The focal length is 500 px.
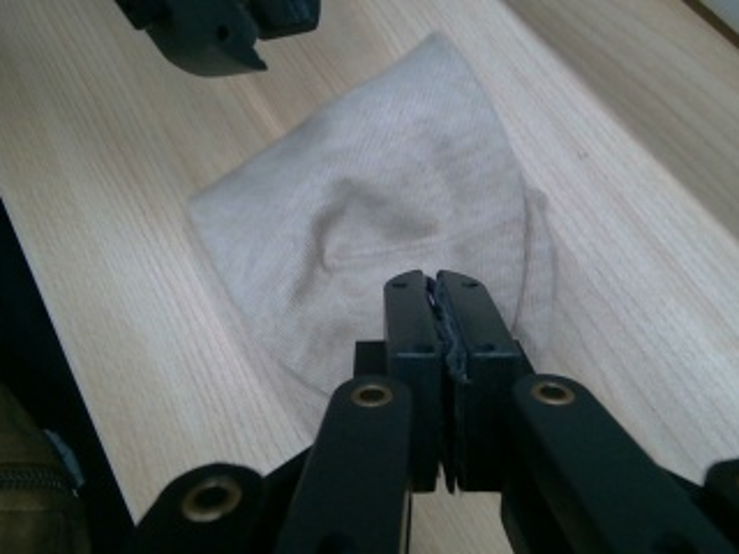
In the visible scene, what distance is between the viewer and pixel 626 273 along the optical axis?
134 mm

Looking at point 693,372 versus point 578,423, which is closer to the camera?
point 578,423

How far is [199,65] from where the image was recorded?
112 mm

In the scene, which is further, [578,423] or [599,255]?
[599,255]

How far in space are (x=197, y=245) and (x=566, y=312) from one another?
4.31 inches

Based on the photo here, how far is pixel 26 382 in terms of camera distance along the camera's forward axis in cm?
23.7

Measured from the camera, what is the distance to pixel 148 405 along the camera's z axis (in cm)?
14.2

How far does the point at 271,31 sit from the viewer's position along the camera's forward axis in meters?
0.122

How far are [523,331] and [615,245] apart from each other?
0.036m

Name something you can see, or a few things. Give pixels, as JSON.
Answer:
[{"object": "cloth", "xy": [361, 208]}]

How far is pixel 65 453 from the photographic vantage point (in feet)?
0.748

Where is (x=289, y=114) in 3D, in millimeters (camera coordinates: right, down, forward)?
(-26, -53, 165)

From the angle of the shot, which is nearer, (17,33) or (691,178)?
(691,178)

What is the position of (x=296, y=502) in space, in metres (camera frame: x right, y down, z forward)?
(-0.007, 0.022, 0.049)

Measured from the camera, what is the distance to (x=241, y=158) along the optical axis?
16.2cm

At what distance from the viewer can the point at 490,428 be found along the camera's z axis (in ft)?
0.225

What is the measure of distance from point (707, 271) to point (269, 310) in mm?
121

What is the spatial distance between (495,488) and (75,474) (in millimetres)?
219
